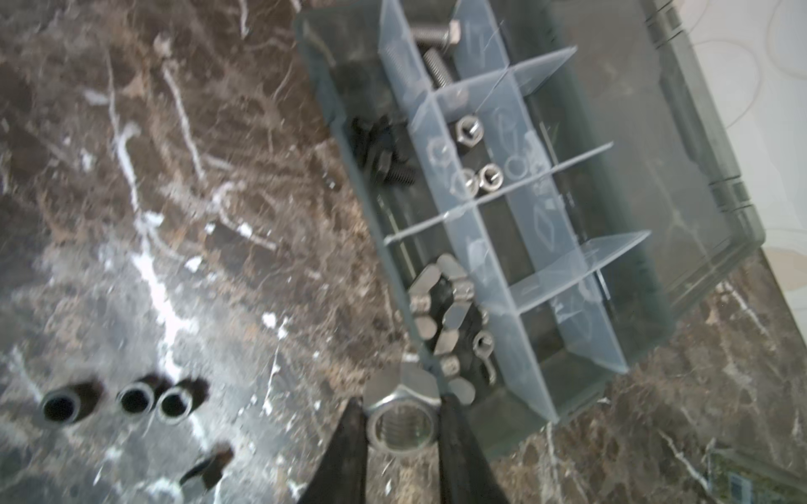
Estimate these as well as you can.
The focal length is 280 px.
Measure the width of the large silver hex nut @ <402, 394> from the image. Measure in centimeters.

Around 2 cm

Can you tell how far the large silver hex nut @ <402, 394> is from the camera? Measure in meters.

Around 0.08 m

